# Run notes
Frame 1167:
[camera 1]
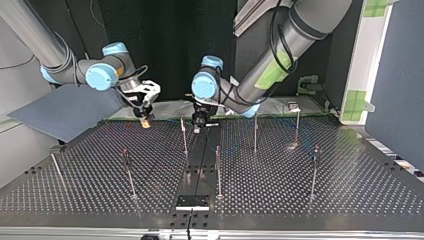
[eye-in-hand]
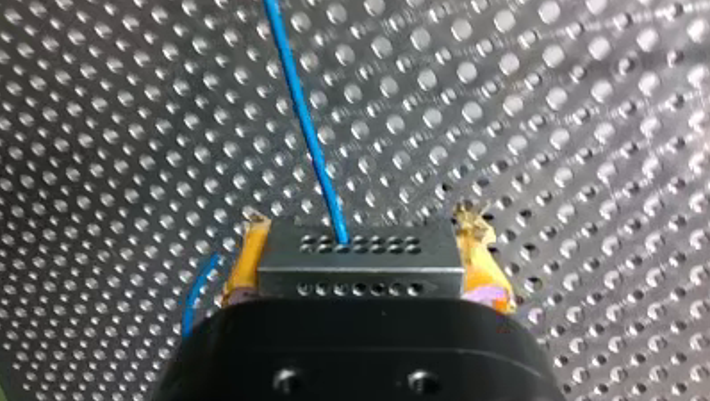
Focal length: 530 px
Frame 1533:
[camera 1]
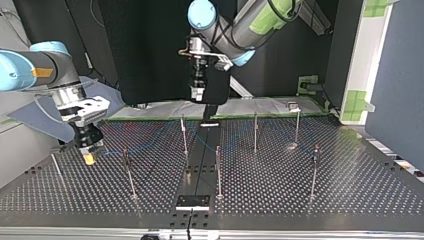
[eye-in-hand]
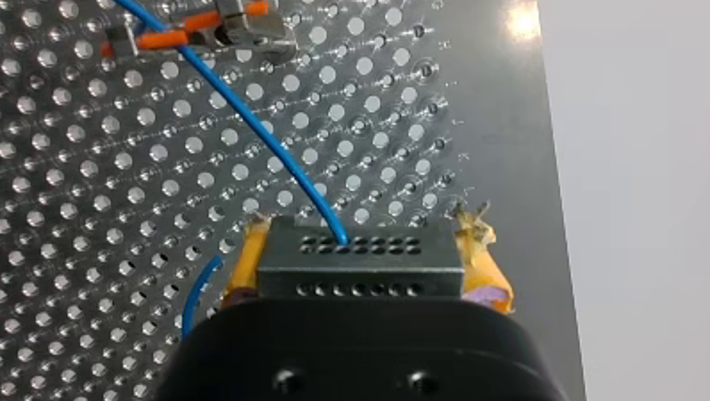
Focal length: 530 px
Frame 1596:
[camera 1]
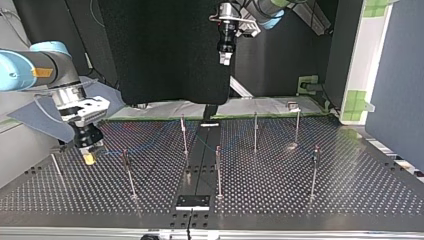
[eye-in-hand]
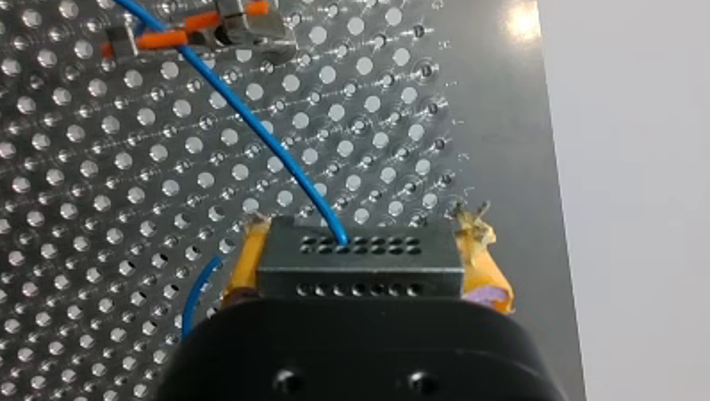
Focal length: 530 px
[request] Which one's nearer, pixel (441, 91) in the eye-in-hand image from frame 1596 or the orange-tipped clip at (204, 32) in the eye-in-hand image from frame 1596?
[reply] orange-tipped clip at (204, 32) in the eye-in-hand image from frame 1596
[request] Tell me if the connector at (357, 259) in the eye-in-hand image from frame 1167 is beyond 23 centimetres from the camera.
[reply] no
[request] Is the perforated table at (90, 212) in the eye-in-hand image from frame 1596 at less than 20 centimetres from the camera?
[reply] no
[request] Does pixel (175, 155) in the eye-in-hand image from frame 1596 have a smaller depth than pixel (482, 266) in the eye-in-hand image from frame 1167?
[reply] no
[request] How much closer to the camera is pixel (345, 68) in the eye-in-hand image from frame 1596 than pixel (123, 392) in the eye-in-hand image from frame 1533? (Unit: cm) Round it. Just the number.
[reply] 5
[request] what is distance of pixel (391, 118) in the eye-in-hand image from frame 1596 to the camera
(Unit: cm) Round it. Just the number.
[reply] 29
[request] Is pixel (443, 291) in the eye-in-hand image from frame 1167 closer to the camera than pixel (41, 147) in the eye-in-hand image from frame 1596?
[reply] yes
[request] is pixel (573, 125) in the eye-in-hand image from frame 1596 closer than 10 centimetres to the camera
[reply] no
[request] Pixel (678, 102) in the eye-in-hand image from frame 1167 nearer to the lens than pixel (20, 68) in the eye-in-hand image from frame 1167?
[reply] yes
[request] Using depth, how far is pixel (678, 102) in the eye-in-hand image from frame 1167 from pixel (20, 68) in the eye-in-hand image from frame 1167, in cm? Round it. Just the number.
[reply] 37
